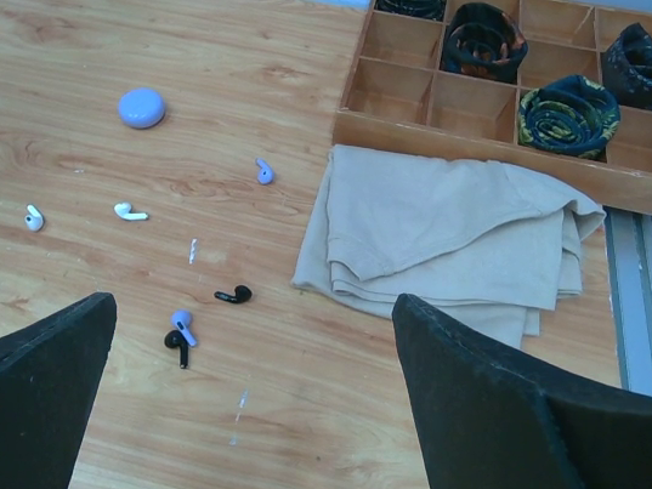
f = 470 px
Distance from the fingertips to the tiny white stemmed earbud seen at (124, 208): 0.338m.
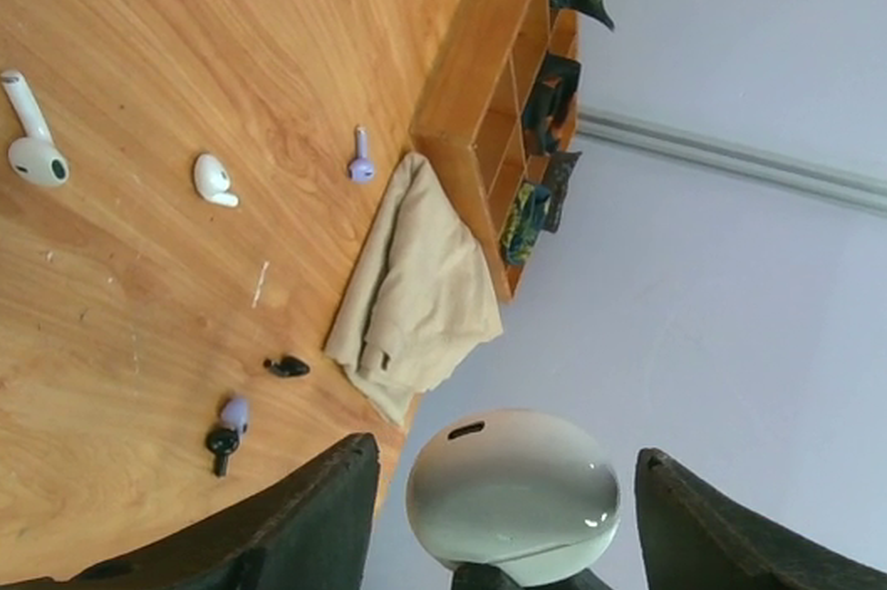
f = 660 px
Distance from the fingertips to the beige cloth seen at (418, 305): 0.398m.
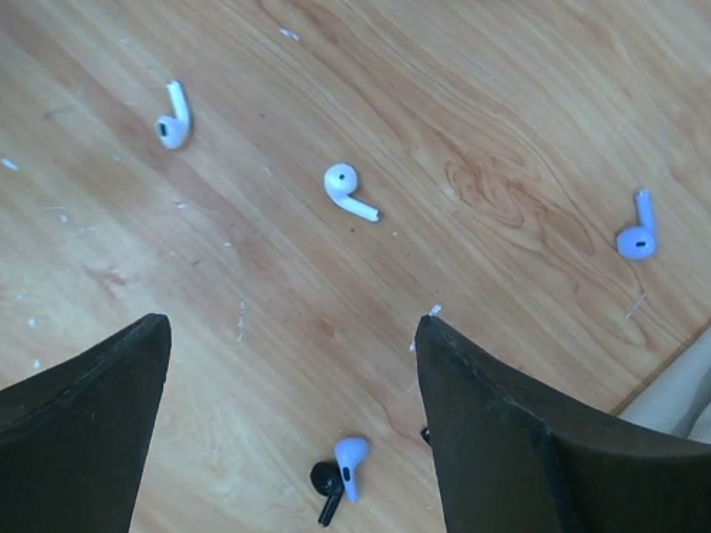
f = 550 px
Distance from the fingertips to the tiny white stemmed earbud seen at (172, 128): 0.146m.
